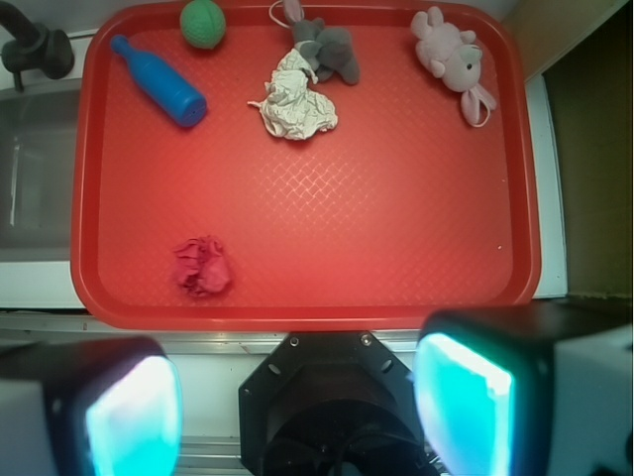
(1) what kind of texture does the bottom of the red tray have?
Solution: it has a fine raised crisscross, diamond-like pattern.
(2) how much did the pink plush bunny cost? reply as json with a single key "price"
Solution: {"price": "can't tell from the photo"}
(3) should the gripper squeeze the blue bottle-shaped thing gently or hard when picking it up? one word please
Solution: gently
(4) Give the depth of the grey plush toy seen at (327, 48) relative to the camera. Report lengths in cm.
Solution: 27.4 cm
